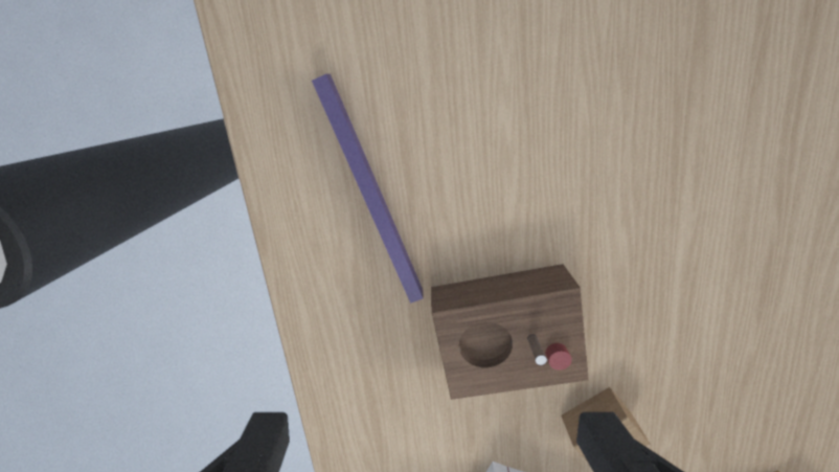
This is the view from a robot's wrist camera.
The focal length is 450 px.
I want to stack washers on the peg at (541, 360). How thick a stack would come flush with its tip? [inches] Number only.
0.9

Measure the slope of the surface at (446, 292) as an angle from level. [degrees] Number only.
90

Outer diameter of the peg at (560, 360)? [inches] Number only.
0.5

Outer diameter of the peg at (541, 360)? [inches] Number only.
0.2

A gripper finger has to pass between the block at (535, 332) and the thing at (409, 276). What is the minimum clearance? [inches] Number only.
0.2

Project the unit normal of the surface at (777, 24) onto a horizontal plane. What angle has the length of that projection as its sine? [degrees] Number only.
0

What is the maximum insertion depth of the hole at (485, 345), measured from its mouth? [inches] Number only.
0.3

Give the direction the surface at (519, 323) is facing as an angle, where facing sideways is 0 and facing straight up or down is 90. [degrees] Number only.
90

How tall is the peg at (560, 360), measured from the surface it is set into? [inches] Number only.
0.4

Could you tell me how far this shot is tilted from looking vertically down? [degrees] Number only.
19

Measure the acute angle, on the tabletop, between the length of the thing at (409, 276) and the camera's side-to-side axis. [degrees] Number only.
69

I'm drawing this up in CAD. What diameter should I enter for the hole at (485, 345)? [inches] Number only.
1.3

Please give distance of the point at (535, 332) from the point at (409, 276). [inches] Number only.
3.3

